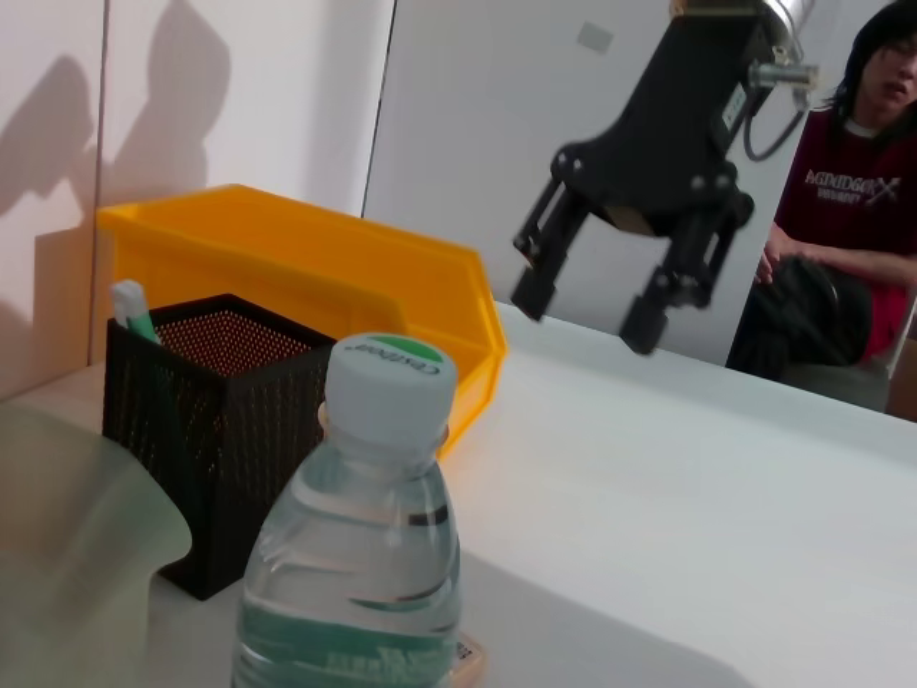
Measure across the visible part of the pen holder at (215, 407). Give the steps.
Physical size ≈ 14.3 cm
Edges: (207, 598), (222, 295)
Apparent size = √((222 − 207)² + (598 − 295)²) = 303 px
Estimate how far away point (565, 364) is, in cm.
74.8
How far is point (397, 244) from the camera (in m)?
0.567
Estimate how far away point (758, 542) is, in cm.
52.6
